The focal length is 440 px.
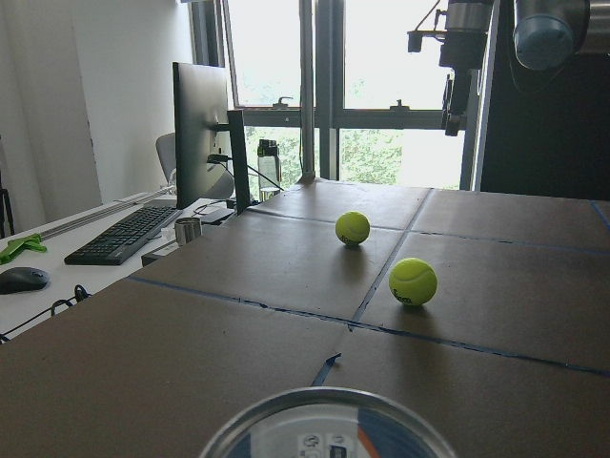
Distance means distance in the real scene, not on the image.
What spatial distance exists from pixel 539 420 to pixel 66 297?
86.4 centimetres

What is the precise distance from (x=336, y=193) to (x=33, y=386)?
0.924 m

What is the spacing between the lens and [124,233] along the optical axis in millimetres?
1222

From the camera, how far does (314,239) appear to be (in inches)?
35.95

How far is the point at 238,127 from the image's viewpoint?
1210 millimetres

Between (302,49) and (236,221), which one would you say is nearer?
(236,221)

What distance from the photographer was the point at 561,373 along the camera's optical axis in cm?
48.7

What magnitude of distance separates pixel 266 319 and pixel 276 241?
30.6 cm

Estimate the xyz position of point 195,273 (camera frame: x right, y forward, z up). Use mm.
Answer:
(-188, 760, -72)

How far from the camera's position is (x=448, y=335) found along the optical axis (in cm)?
56.6

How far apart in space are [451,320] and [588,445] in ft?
0.745

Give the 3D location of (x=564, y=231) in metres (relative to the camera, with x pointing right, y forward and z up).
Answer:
(0.543, 0.928, 0.000)

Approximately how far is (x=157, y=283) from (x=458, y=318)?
468 mm

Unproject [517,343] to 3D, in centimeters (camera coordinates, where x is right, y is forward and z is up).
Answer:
(26.1, 54.6, -13.7)

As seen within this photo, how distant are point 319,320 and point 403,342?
117 mm

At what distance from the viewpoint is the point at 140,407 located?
17.69 inches

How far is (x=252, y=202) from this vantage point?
4.418 feet

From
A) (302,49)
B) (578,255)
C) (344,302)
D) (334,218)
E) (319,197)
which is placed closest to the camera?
(344,302)

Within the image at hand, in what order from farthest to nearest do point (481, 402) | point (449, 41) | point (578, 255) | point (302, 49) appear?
1. point (302, 49)
2. point (578, 255)
3. point (449, 41)
4. point (481, 402)

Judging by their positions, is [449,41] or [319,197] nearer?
[449,41]

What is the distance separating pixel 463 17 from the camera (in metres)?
0.726

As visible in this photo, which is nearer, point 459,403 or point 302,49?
point 459,403

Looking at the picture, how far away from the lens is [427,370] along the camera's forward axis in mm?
497
